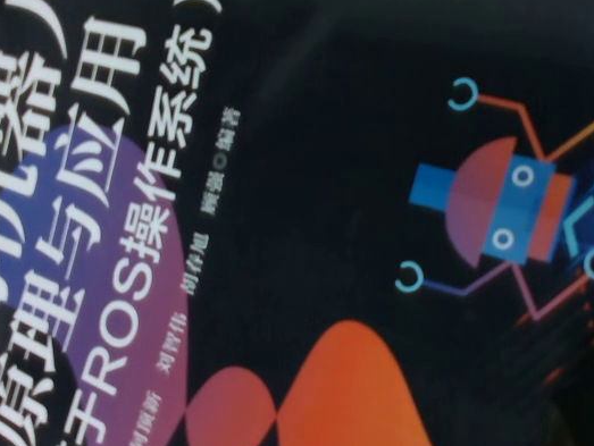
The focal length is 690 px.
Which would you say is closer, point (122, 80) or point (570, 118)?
point (570, 118)

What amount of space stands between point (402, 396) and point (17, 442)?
113 millimetres

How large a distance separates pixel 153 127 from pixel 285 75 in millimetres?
40

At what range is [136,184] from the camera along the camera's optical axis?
0.180 metres

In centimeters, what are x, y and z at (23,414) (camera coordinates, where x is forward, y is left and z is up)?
(19.1, 7.5, -5.3)

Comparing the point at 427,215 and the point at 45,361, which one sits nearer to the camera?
the point at 427,215

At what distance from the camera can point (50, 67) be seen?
0.199 metres

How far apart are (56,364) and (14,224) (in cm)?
4.4

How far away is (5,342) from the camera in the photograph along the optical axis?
0.198 m

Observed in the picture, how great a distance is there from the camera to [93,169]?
18.8 centimetres

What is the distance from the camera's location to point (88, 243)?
18.7 centimetres

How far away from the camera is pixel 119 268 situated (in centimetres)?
18.1

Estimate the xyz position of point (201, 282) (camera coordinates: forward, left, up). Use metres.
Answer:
(0.168, 0.023, -0.014)

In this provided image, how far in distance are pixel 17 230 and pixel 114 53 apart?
5.8 cm

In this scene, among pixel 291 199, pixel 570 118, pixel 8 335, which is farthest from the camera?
pixel 8 335

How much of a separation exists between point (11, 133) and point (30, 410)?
0.259 ft

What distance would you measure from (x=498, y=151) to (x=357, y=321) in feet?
0.149

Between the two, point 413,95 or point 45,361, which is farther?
point 45,361

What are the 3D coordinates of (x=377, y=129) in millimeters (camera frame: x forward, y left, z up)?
(148, -17, 20)

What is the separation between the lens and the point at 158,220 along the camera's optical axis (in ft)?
0.578

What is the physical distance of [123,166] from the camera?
18.3cm

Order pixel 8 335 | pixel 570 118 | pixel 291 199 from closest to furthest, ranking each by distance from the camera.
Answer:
pixel 570 118 → pixel 291 199 → pixel 8 335

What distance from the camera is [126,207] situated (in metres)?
0.182
